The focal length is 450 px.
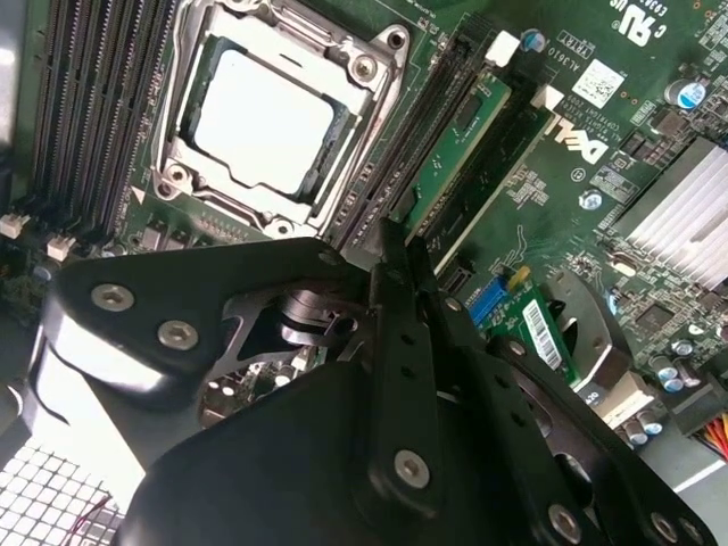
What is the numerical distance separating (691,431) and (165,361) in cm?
22.4

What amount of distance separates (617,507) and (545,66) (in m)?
0.132

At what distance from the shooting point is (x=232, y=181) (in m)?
0.176

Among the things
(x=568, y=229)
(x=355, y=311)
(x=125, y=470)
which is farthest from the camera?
(x=568, y=229)

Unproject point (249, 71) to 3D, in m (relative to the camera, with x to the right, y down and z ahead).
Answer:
(-0.039, -0.068, 0.154)

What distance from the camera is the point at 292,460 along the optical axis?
0.065 meters

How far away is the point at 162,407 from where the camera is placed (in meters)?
0.071

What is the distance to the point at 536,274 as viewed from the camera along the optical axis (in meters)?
0.191

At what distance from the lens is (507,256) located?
0.188 metres

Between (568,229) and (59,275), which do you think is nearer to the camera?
(59,275)

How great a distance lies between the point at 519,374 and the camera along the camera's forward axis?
0.368ft

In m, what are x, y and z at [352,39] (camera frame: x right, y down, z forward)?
(-0.003, -0.076, 0.147)

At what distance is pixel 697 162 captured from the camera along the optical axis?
0.151m

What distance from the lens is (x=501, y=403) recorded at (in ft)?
0.282

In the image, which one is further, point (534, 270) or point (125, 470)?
point (534, 270)

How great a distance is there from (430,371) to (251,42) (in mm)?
125

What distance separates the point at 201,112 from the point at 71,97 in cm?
5.3

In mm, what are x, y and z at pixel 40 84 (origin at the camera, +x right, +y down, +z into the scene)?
(-122, -70, 169)

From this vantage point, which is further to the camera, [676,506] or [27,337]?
[27,337]

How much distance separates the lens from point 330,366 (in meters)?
0.087

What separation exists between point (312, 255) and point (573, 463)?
7.7 cm

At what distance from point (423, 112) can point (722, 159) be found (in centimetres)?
10.2

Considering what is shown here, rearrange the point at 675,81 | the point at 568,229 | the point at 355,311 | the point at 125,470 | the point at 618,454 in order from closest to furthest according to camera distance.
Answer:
1. the point at 125,470
2. the point at 618,454
3. the point at 355,311
4. the point at 675,81
5. the point at 568,229
